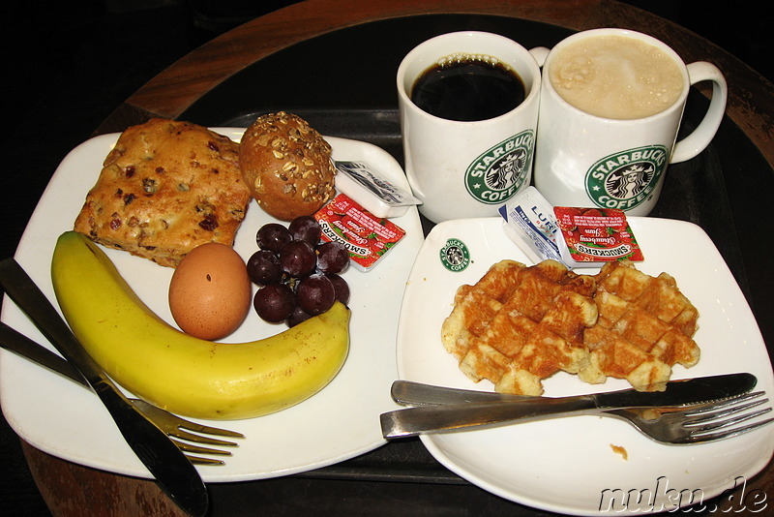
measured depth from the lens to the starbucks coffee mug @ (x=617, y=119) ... 50.7 centimetres
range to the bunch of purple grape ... 52.8 centimetres
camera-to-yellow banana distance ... 49.0 centimetres
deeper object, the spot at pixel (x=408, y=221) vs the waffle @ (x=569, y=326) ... the spot at pixel (x=408, y=221)
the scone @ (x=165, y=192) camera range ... 56.5 centimetres
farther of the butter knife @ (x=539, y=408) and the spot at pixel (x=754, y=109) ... the spot at pixel (x=754, y=109)
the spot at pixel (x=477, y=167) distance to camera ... 53.4 centimetres
